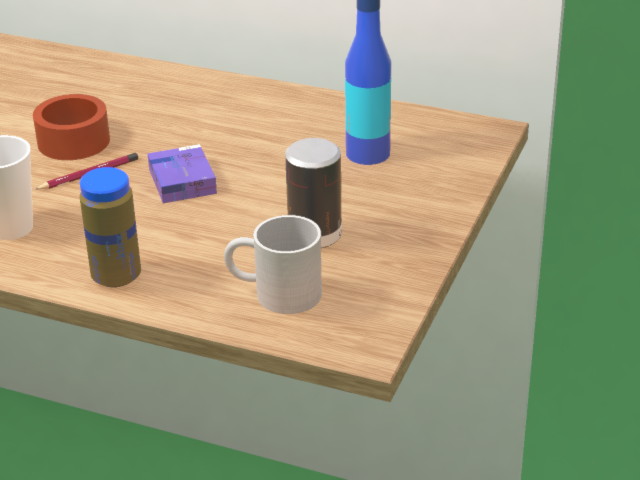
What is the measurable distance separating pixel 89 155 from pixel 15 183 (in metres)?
0.22

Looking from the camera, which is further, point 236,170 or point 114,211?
point 236,170

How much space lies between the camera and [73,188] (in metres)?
1.75

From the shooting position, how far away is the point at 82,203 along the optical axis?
1513 millimetres

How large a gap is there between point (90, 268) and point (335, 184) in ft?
1.00

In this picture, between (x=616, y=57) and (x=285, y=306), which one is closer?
(x=285, y=306)

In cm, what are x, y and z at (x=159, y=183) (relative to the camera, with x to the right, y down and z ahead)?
(-20.5, -7.2, 171.3)

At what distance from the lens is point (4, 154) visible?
1.66 meters

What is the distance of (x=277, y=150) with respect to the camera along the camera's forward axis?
5.985 ft

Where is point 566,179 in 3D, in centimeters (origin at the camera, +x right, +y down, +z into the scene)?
(63.2, -15.5, 343.8)

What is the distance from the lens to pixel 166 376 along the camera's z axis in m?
2.60

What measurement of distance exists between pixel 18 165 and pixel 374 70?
46.1 cm

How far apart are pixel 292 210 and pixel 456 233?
20.7 centimetres

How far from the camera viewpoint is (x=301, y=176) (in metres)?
1.57

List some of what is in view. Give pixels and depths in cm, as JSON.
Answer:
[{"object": "can", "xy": [315, 185], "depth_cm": 157.3}, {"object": "bottle", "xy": [368, 89], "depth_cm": 172.4}]

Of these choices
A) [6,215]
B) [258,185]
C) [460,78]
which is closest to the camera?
[6,215]

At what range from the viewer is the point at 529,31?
1.92m

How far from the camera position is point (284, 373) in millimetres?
1475
